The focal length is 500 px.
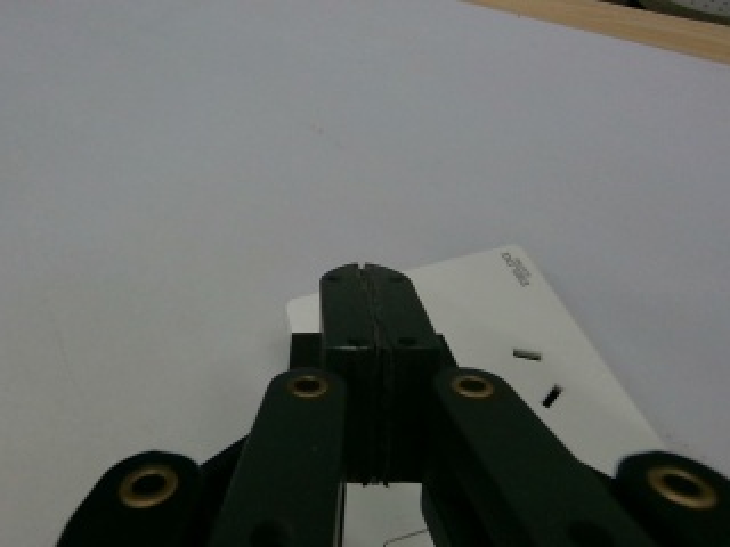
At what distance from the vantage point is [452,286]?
166 mm

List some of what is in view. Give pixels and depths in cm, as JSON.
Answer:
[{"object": "white table", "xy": [119, 172], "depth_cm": 24.5}]

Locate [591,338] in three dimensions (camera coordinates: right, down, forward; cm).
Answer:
(7.9, 2.3, 18.1)

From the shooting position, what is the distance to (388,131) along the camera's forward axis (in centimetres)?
26.1

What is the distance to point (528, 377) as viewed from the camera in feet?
0.473

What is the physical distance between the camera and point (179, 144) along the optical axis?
0.849 ft

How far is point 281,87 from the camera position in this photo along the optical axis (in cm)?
29.2

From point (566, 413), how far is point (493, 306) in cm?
3.8

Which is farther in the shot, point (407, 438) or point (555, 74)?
point (555, 74)

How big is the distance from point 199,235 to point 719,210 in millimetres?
221

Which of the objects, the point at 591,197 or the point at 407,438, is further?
the point at 591,197

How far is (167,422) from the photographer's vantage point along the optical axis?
0.526 feet

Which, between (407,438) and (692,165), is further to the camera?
(692,165)

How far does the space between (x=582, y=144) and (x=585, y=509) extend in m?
0.232

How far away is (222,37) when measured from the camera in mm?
337

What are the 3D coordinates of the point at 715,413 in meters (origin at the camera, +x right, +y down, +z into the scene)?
(0.108, 0.043, 0.163)

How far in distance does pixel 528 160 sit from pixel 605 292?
8.0 cm

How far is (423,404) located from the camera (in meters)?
0.078
